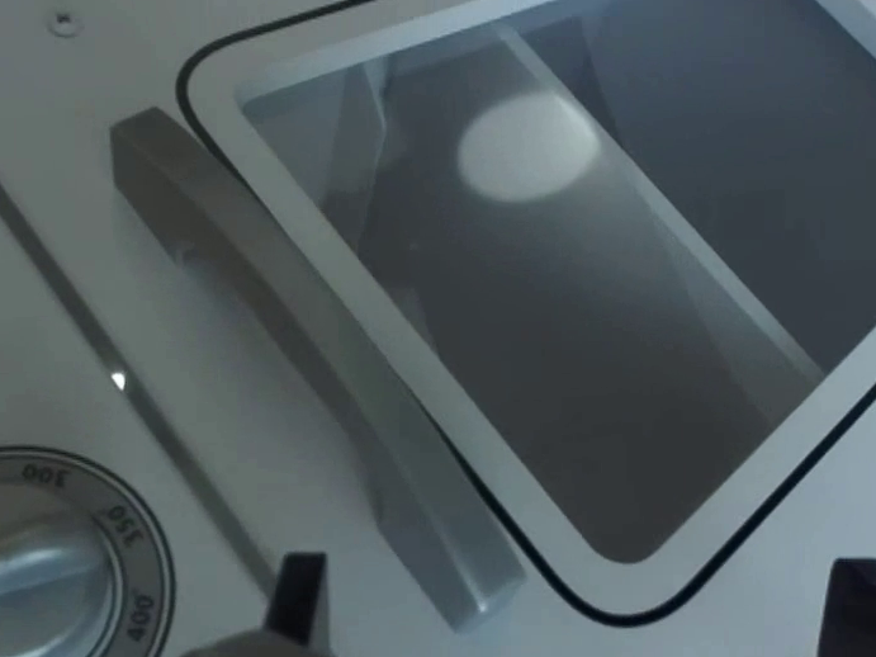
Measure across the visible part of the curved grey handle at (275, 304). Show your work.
Actual size ≈ 12.4 cm
Edges: (132, 117), (503, 603)
Apparent size = √((503 - 132)² + (603 - 117)²) = 611 px
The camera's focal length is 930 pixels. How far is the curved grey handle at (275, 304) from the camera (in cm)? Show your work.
Distance = focal length × actual size / apparent size = 930 × 12.4 / 611 = 18.9 cm
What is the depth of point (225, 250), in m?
0.179
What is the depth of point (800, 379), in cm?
22.9
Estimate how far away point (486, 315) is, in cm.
22.1
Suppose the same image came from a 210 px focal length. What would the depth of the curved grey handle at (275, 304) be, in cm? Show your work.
Distance = focal length × actual size / apparent size = 210 × 12.4 / 611 = 4.3 cm
